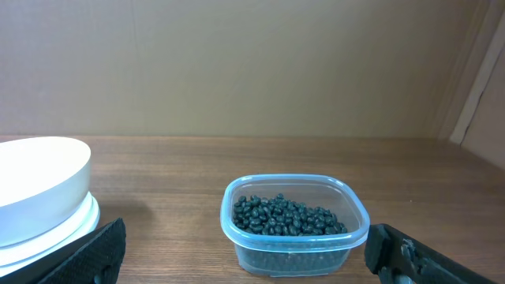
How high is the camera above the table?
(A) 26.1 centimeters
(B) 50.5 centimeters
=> A
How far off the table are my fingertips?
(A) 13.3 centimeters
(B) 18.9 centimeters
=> B
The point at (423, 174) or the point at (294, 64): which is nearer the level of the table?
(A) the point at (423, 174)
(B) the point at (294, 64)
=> A
